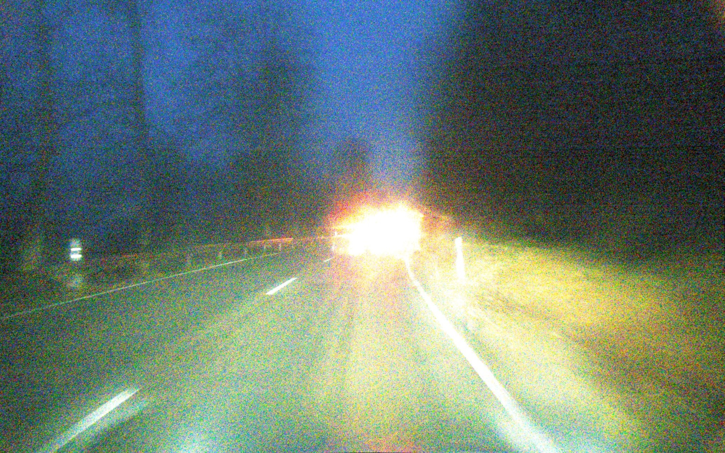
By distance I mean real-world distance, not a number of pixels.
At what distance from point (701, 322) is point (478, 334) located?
3.18 metres

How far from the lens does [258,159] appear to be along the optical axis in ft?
151

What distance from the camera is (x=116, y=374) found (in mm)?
6331

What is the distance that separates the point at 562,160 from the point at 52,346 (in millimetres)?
19910

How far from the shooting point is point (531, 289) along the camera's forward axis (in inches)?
430

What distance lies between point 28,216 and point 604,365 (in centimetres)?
1853

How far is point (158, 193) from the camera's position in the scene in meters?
25.2

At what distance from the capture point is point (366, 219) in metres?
31.4

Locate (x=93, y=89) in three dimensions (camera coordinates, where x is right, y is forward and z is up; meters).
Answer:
(-11.05, 24.55, 5.13)

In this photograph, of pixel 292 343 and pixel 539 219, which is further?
pixel 539 219

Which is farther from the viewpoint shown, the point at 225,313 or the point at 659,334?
the point at 225,313

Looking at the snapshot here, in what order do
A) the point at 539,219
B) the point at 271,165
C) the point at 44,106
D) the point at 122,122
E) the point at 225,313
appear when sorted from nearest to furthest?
the point at 225,313, the point at 44,106, the point at 122,122, the point at 539,219, the point at 271,165

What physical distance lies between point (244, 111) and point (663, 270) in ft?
135

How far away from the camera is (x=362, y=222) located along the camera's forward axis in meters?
31.4

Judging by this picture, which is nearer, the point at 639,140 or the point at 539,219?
the point at 639,140

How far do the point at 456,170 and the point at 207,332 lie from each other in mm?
40790

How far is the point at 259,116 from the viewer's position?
45933 millimetres

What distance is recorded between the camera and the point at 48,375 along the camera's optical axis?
6.23m

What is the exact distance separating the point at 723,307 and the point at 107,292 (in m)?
12.2

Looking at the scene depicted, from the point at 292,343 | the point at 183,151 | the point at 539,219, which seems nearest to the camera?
the point at 292,343

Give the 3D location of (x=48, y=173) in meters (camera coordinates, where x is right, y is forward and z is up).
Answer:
(-10.41, 19.84, 1.53)

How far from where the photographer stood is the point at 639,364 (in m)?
6.03

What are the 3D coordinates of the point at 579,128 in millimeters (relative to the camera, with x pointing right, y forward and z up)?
(7720, 22310, 3282)
